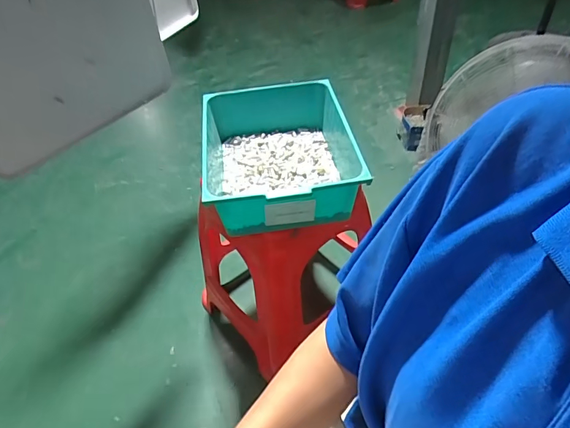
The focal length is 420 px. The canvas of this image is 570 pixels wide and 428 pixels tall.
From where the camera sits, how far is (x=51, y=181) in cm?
150.9

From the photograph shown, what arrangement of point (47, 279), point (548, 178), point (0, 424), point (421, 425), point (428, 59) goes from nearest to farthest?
point (548, 178)
point (421, 425)
point (0, 424)
point (47, 279)
point (428, 59)

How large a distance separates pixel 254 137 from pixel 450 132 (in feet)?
2.564

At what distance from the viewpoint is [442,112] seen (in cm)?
132.0

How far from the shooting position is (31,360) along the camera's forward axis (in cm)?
105.6

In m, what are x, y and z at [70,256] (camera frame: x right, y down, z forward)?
(-0.652, 0.130, 1.269)

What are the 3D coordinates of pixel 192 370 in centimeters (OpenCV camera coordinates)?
(-23.9, 40.3, 107.4)

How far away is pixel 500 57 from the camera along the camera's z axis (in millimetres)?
1277

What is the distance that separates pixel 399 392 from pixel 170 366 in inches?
35.56

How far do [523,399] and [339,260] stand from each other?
3.281 feet

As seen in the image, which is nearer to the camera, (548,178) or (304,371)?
(548,178)

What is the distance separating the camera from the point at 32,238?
1389 mm

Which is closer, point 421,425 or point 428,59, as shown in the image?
point 421,425

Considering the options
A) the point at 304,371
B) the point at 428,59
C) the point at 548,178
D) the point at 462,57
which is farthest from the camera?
the point at 462,57

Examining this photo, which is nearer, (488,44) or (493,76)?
(493,76)

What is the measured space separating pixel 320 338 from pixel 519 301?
0.226 meters

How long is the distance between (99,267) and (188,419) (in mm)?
529

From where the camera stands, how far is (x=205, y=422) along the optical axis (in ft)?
3.276

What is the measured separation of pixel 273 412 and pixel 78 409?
84.7cm

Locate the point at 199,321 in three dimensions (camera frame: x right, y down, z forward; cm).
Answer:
(-24.8, 31.0, 121.0)

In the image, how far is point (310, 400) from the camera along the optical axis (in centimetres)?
38.0

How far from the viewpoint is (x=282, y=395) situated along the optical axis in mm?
380

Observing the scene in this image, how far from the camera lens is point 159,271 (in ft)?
4.266
